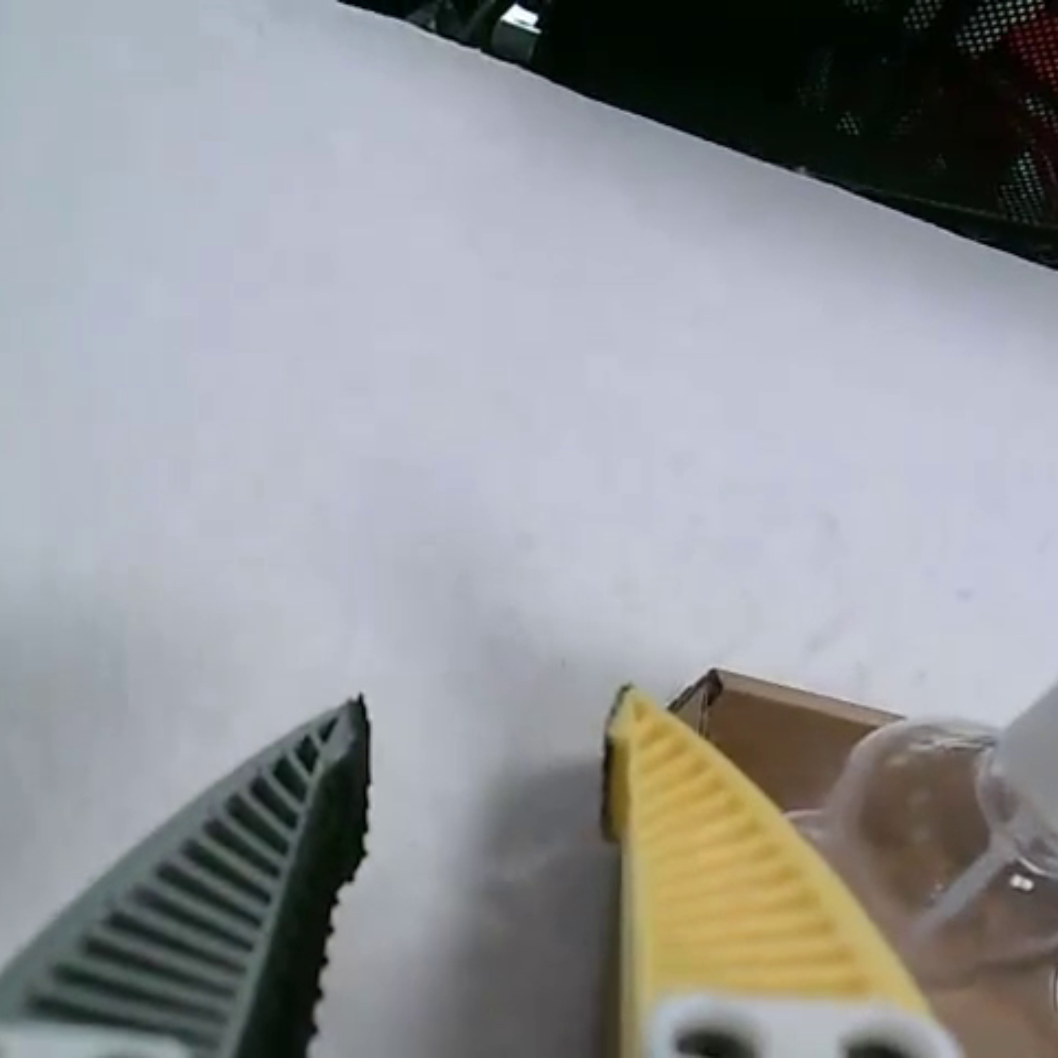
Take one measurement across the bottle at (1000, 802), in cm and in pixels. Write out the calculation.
Physical size ≈ 3.9 cm
Opposite edges: (970, 722), (1057, 951)
Size in the image = √((1057 − 970)² + (951 − 722)²) = 245 px
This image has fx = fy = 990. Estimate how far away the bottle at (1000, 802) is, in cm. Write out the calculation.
Distance = focal length × physical size / size in the image = 990 × 3.9 / 245 = 15.8 cm
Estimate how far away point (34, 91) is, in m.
0.353
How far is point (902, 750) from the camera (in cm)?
17.5
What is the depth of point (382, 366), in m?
0.316
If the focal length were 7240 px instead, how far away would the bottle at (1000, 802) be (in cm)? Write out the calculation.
Distance = focal length × physical size / size in the image = 7240 × 3.9 / 245 = 115.2 cm
